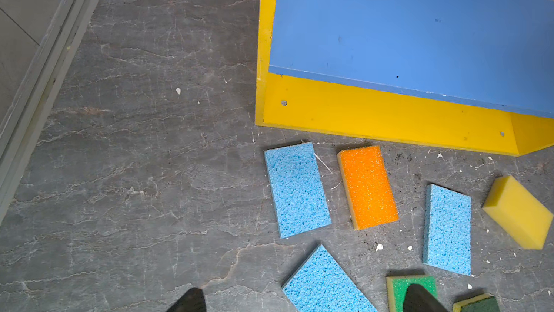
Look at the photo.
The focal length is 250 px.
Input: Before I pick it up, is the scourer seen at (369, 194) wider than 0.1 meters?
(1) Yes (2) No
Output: (2)
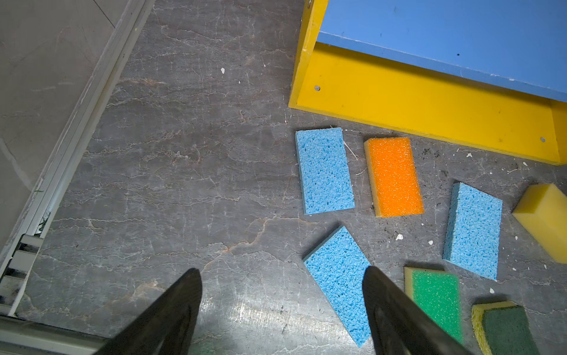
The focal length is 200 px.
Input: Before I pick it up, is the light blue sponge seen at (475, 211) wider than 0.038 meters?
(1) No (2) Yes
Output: (2)
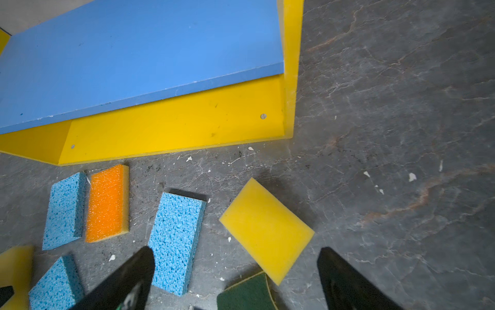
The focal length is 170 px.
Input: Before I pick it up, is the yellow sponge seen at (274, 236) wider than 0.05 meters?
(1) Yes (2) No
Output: (1)
